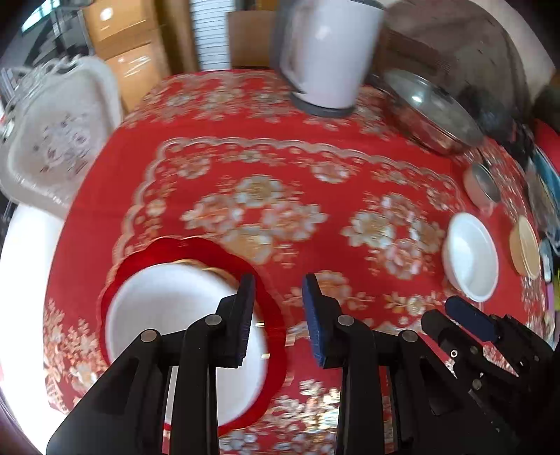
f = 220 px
Assess if the point at (385, 214) is at a larger distance from the camera than the spot at (168, 308).
=> Yes.
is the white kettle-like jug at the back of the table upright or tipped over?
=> It's standing upright.
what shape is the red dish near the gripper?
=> The red dish is round.
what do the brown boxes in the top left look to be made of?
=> cardboard
Quick one: depth of the point at (426, 277)?
=> Around 9.4 inches.
How far is it from the point at (426, 277) over to the spot at (168, 308)?
=> Around 12.2 inches.
